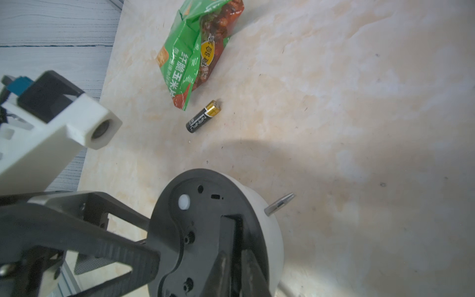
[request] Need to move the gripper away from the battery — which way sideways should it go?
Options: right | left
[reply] right
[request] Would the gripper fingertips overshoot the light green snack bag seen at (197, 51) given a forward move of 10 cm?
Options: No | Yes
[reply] No
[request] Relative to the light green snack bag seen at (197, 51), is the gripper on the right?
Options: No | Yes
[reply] Yes
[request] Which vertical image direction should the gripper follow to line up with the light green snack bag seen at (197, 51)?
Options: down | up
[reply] up
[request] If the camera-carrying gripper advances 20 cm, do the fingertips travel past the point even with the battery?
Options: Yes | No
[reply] Yes
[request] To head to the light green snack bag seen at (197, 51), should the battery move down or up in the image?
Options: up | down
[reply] up
